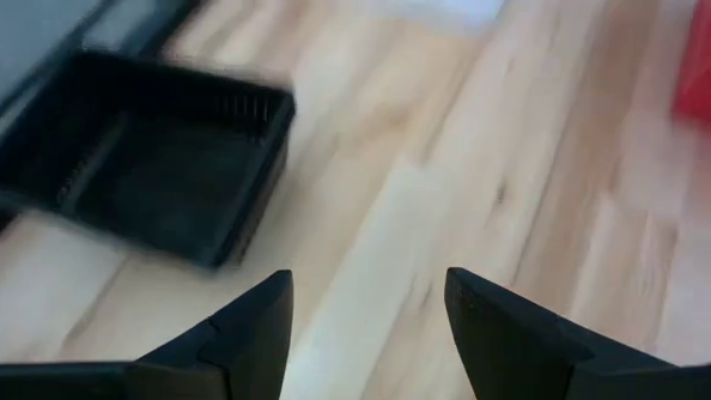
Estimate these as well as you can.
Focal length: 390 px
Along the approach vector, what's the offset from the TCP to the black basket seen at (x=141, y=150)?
18.7 centimeters
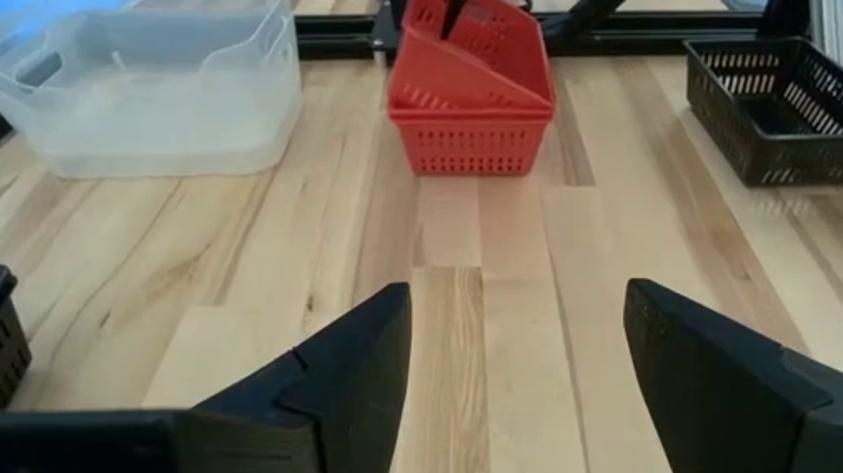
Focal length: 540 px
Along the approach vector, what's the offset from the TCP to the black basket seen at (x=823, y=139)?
25.4 centimeters
